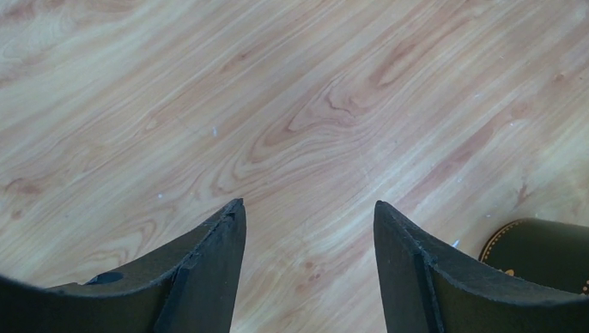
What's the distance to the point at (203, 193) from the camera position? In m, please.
0.290 meters
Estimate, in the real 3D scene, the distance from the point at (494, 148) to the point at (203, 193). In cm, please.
24.7 centimeters
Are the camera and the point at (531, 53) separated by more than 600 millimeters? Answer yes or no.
no
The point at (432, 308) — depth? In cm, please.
7.7 centimeters
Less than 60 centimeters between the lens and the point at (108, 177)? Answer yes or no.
yes
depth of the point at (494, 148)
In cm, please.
31.1 centimeters
